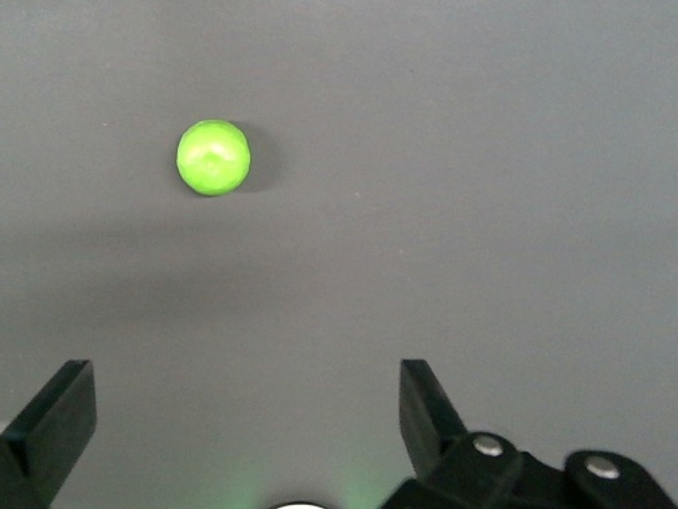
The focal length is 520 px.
In standard image coordinates, is the x value of the apple less than half the image width? Format: JSON
=> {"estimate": "yes"}
Suppose the image is cut in two down the middle and only the left piece is saved. Is the apple in the saved piece? Format: JSON
=> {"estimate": "yes"}
